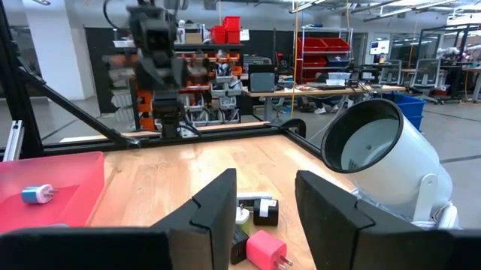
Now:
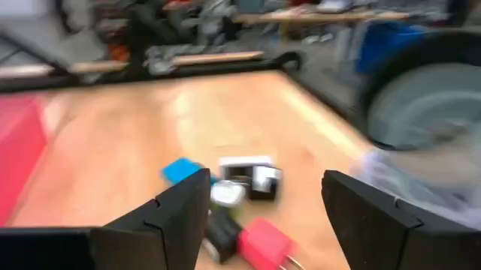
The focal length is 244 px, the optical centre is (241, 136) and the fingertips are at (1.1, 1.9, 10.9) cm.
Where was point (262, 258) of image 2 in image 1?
[262, 254]
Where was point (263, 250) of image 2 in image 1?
[263, 248]
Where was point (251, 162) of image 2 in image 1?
[256, 196]
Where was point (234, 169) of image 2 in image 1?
[243, 201]
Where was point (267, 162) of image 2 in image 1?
[268, 196]
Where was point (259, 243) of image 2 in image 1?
[261, 243]
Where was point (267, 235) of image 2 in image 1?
[267, 239]
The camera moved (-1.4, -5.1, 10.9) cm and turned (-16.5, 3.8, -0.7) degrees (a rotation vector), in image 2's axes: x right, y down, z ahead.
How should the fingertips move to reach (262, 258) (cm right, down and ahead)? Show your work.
In image 1: (262, 254)
Lens distortion: small
Corrected for the turn = (262, 254) rotated by (16.5, -3.8, 0.7) degrees = (244, 176)
Shift in y = 176 - 258 = -82 px
Pixels from centre = 176 - 136 = 40 px
Depth = (focal length · move down - pixels from centre · move ahead) / shift = (244 · (-5.1) - 40 · 10.9) / (-82) = (-1244.4 - 436) / (-82) = -1680.4 / (-82) = 20.5 cm
Right of the camera ≈ 1.7 cm
Down from the camera ≈ 10.4 cm
Offset = (right, down, depth) - fingertips = (1.7, 10.4, 20.5) - (1.1, 1.9, 10.9) = (0.6, 8.5, 9.6) cm
Between the fingers? no
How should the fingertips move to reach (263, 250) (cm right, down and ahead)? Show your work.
In image 1: (263, 248)
Lens distortion: small
Corrected for the turn = (263, 248) rotated by (16.5, -3.8, 0.7) degrees = (245, 171)
Shift in y = 171 - 250 = -79 px
Pixels from centre = 171 - 136 = 35 px
Depth = (focal length · move down - pixels from centre · move ahead) / shift = (244 · (-5.1) - 35 · 10.9) / (-79) = (-1244.4 - 381.5) / (-79) = -1625.9 / (-79) = 20.6 cm
Right of the camera = (x - centre x) · depth / focal length = (263 - 241) · 20.6 / 244 = 1.9 cm
Down from the camera = (y - centre y) · depth / focal length = (250 - 136) · 20.6 / 244 = 9.6 cm
Offset = (right, down, depth) - fingertips = (1.9, 9.6, 20.6) - (1.1, 1.9, 10.9) = (0.8, 7.7, 9.7) cm
Between the fingers? no
